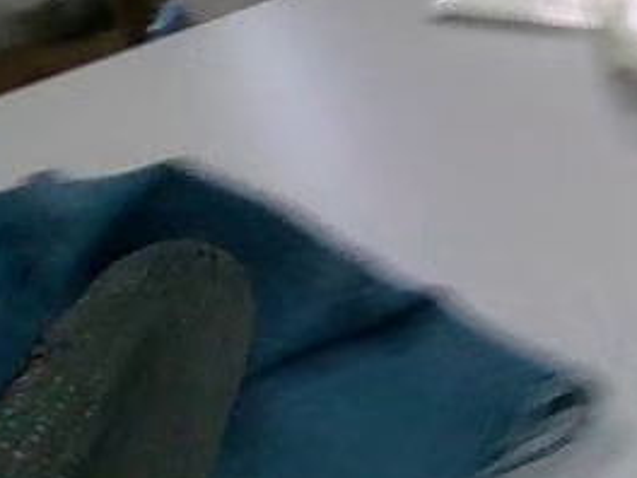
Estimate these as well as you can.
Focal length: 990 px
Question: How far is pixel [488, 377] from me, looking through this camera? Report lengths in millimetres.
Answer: 290 mm

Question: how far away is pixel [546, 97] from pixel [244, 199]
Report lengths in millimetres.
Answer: 205 mm

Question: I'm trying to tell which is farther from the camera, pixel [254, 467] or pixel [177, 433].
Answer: pixel [254, 467]

